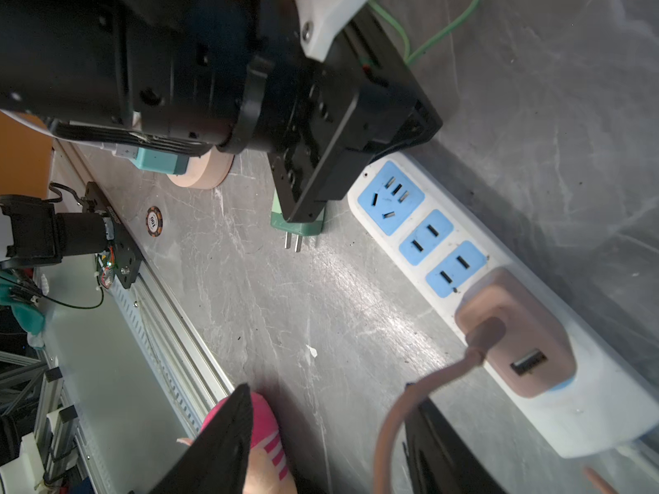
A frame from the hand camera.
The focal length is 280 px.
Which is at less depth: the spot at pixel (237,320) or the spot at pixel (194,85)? The spot at pixel (194,85).
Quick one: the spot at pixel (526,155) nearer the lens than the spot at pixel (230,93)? No.
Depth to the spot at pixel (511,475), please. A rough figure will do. Approximately 18 centimetres.
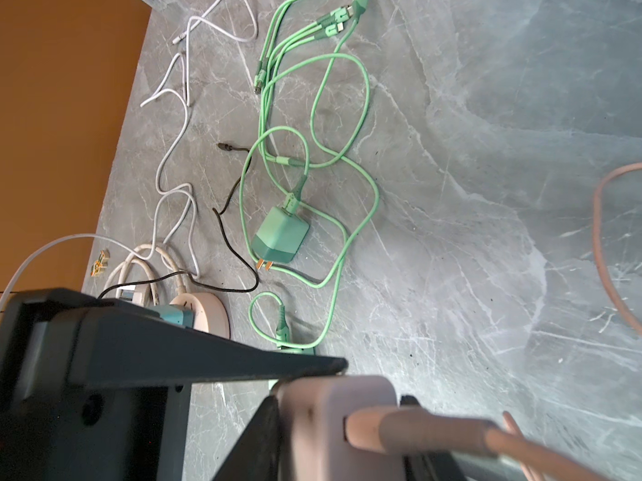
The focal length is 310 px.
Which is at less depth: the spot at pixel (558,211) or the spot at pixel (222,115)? The spot at pixel (558,211).
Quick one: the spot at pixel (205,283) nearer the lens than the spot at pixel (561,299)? No.
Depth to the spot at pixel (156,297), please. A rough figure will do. Approximately 47 centimetres.
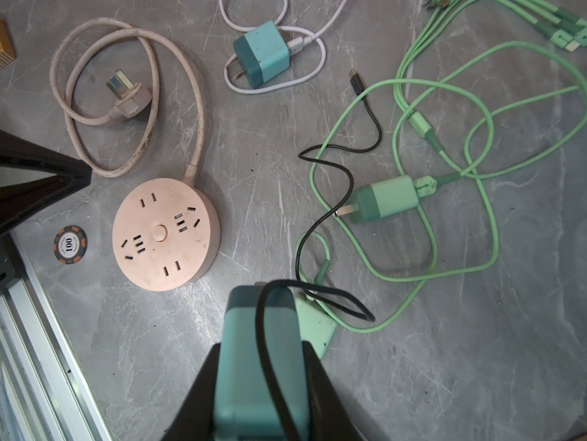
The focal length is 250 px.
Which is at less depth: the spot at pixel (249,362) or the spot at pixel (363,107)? The spot at pixel (249,362).
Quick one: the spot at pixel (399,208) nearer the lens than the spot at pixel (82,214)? Yes.
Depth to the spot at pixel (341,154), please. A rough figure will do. Approximately 25 centimetres.
